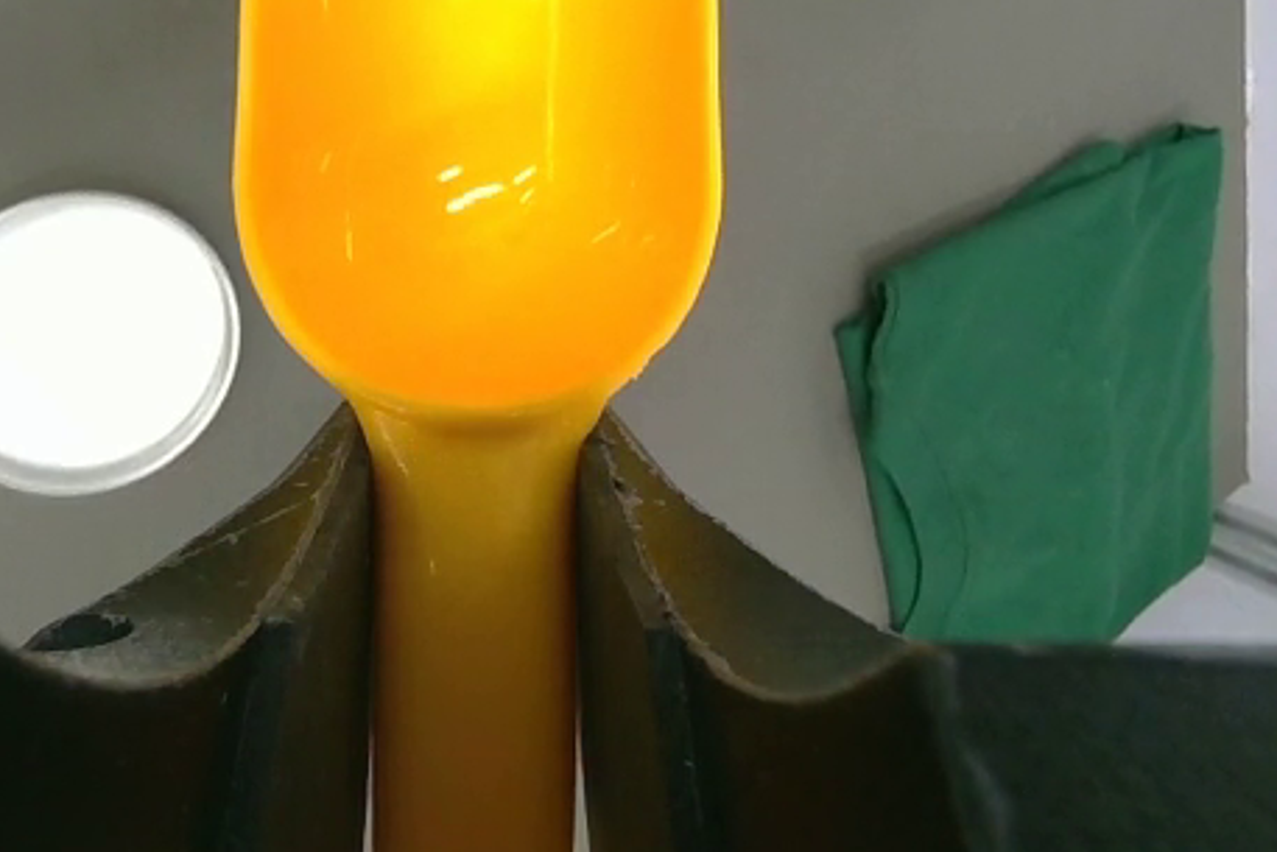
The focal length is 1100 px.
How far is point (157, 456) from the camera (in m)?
0.32
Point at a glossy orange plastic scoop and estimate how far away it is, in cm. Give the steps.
Location: (482, 99)
Opposite edges: (250, 265), (705, 265)
Apparent span = 705 - 250 = 455 px
Real span: about 4.7 cm
Distance = focal length * real span / apparent span = 1100 * 4.7 / 455 = 11.4 cm
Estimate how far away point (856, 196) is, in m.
0.44
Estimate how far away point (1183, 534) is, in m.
0.58
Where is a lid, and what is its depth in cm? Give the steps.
Location: (76, 328)
Opposite edges: (75, 194), (75, 493)
Apparent span = 493 - 194 = 299 px
Real span: about 8.6 cm
Distance = focal length * real span / apparent span = 1100 * 8.6 / 299 = 31.6 cm
